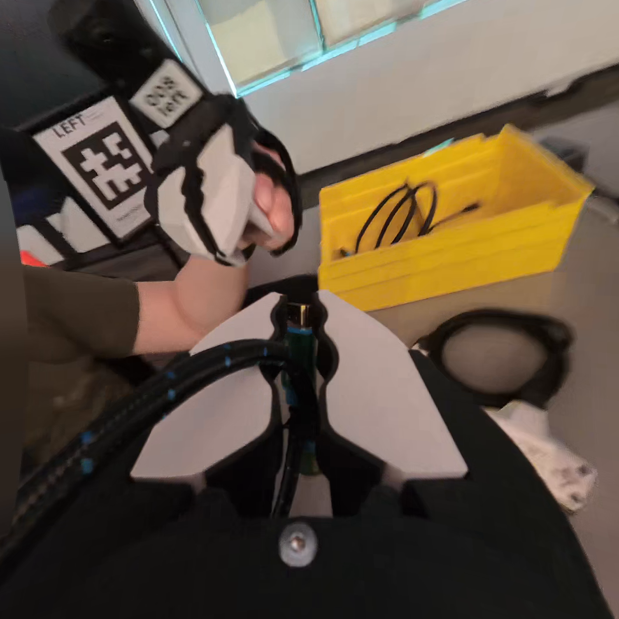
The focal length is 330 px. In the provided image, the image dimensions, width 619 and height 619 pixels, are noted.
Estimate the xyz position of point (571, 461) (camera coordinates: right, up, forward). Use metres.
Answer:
(0.194, -0.114, 0.251)

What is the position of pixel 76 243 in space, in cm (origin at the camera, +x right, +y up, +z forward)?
(-161.4, 45.0, 225.1)

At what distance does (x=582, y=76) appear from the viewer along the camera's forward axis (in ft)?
8.035

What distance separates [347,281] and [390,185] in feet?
0.707

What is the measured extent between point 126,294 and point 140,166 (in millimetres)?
589

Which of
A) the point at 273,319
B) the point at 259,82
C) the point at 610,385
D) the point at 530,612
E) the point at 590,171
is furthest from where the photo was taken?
the point at 259,82

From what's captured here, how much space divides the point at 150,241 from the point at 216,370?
73.29 inches

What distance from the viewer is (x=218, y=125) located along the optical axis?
0.691ft

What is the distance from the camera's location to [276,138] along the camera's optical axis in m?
0.252

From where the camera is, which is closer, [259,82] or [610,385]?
[610,385]

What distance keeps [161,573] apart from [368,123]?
9.862ft

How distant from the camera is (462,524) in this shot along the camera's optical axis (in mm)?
56

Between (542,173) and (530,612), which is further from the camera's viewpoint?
(542,173)

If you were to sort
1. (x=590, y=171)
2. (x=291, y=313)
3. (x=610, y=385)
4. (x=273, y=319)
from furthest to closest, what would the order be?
(x=590, y=171) > (x=610, y=385) > (x=291, y=313) > (x=273, y=319)

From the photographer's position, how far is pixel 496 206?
0.528 meters

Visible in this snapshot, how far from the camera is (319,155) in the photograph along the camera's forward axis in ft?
9.034

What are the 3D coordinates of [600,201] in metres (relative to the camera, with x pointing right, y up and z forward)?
(0.378, 0.142, 0.445)

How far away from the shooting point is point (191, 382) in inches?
3.28

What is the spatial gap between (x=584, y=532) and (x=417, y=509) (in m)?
0.275

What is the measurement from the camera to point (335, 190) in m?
0.544

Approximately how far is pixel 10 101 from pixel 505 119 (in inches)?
112.70

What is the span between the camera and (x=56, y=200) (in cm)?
142.4

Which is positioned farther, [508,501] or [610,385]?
[610,385]
